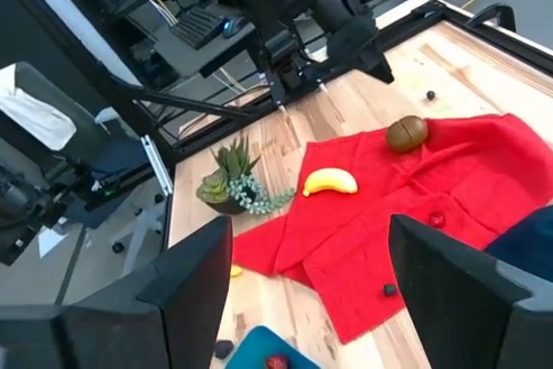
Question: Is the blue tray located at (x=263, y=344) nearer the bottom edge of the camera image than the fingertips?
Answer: yes

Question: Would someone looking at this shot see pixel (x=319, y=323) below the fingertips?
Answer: yes

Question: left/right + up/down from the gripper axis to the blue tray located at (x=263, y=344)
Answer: 1.3 in to the left and 11.5 in down

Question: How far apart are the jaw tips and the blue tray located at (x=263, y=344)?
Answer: roughly 14.7 in

